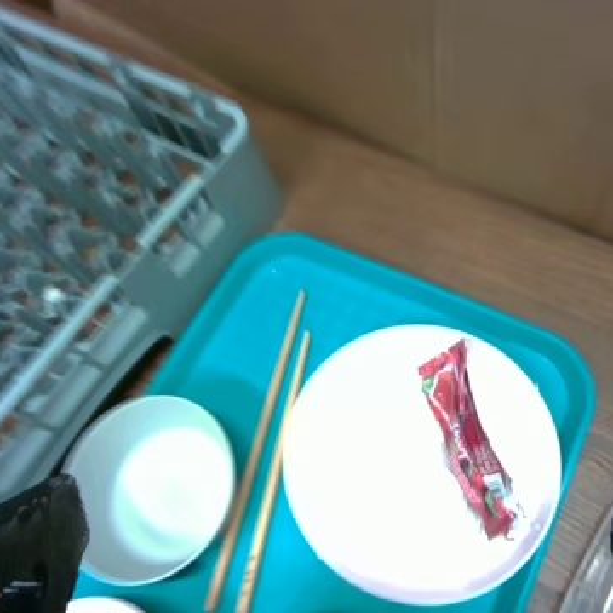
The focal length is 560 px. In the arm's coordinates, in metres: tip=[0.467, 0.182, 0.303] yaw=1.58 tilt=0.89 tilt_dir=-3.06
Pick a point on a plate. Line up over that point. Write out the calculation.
Plate: at (387, 520)
Going straight down, the gripper lands at: (391, 559)
Gap right in the picture ≈ -0.002 m
Gap up in the picture ≈ 0.025 m
Picture right, in the arm's axes = (cos(yaw), sin(yaw)) = (cos(1.58), sin(1.58)) = (-0.009, 1.000)
Picture up, in the arm's axes = (-sin(yaw), cos(yaw)) = (-1.000, -0.009)
Move = gap right × picture right + gap up × picture up = -0.002 × (-0.009, 1.000) + 0.025 × (-1.000, -0.009) = (-0.025, -0.002) m
New position = tip + move = (0.467, 0.182) + (-0.025, -0.002) = (0.442, 0.180) m
Distance to move = √((-0.025)² + (-0.002)²) = 0.025 m
Lined up to begin with (within 0.02 m)? 0.025 ≥ 0.02, so no
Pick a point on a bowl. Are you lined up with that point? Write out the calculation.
Bowl: at (148, 462)
Going straight down, the gripper lands at: (391, 559)
Gap right in the picture ≈ -0.179 m
Gap up in the picture ≈ 0.067 m
Picture right, in the arm's axes = (cos(yaw), sin(yaw)) = (cos(1.58), sin(1.58)) = (-0.009, 1.000)
Picture up, in the arm's axes = (-sin(yaw), cos(yaw)) = (-1.000, -0.009)
Move = gap right × picture right + gap up × picture up = -0.179 × (-0.009, 1.000) + 0.067 × (-1.000, -0.009) = (-0.065, -0.180) m
New position = tip + move = (0.467, 0.182) + (-0.065, -0.180) = (0.402, 0.002) m
Distance to move = √((-0.065)² + (-0.180)²) = 0.191 m
Lined up (within 0.02 m)? 0.191 ≥ 0.02, so no
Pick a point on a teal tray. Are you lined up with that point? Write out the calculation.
Teal tray: at (363, 297)
Going straight down, the gripper lands at: (391, 559)
Gap right in the picture ≈ -0.016 m
Gap up in the picture ≈ 0.197 m
Picture right, in the arm's axes = (cos(yaw), sin(yaw)) = (cos(1.58), sin(1.58)) = (-0.009, 1.000)
Picture up, in the arm's axes = (-sin(yaw), cos(yaw)) = (-1.000, -0.009)
Move = gap right × picture right + gap up × picture up = -0.016 × (-0.009, 1.000) + 0.197 × (-1.000, -0.009) = (-0.197, -0.018) m
New position = tip + move = (0.467, 0.182) + (-0.197, -0.018) = (0.270, 0.164) m
Distance to move = √((-0.197)² + (-0.018)²) = 0.198 m
Lined up (within 0.02 m)? 0.198 ≥ 0.02, so no
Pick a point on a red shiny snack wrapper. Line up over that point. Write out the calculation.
Red shiny snack wrapper: at (477, 469)
Going straight down, the gripper lands at: (391, 559)
Gap right in the picture ≈ 0.061 m
Gap up in the picture ≈ 0.056 m
Picture right, in the arm's axes = (cos(yaw), sin(yaw)) = (cos(1.58), sin(1.58)) = (-0.009, 1.000)
Picture up, in the arm's axes = (-sin(yaw), cos(yaw)) = (-1.000, -0.009)
Move = gap right × picture right + gap up × picture up = 0.061 × (-0.009, 1.000) + 0.056 × (-1.000, -0.009) = (-0.057, 0.060) m
New position = tip + move = (0.467, 0.182) + (-0.057, 0.060) = (0.410, 0.242) m
Distance to move = √((-0.057)² + 0.060²) = 0.083 m
Lined up to begin with (within 0.02 m)? 0.083 ≥ 0.02, so no
